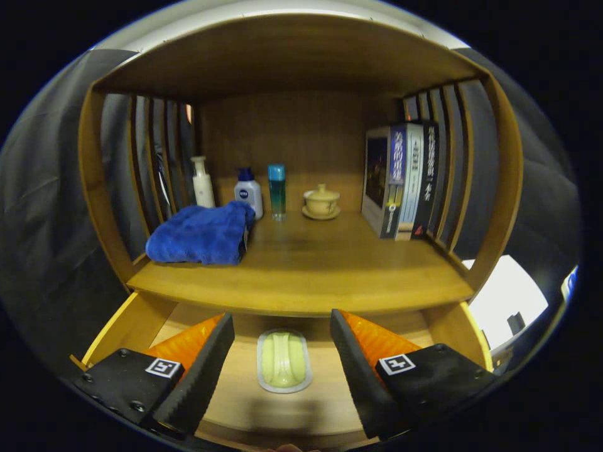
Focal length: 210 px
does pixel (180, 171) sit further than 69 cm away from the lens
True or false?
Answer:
False.
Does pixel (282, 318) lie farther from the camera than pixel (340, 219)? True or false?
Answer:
False.
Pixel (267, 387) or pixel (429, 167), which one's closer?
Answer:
Weighing pixel (429, 167) against pixel (267, 387) for camera distance, the nearer is pixel (267, 387).
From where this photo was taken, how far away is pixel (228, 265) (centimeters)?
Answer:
Along the camera's viewing axis, pixel (228, 265) is 31.1 cm out.
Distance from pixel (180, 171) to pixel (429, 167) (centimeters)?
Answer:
Measured point to point, pixel (429, 167) and pixel (180, 171) are 53.8 cm apart.
